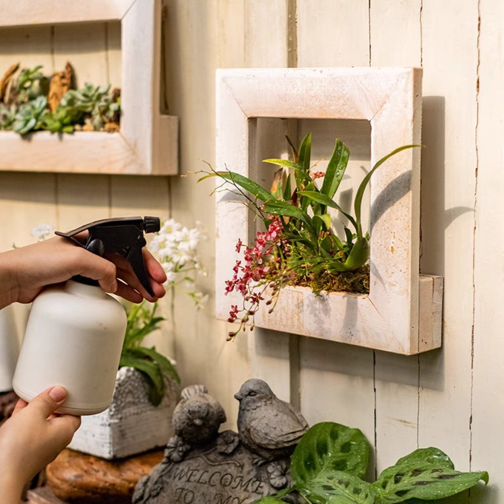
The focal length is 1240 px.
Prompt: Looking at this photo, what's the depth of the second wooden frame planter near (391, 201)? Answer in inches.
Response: about 48.8 in

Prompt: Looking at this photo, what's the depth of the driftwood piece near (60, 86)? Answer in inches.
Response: about 64.3 in

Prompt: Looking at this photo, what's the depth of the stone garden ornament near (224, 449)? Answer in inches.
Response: about 53.0 in

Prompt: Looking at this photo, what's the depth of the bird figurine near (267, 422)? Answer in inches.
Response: about 51.3 in

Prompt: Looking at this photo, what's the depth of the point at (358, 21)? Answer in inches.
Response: about 51.5 in

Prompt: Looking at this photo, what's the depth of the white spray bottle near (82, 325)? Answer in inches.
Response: about 44.2 in

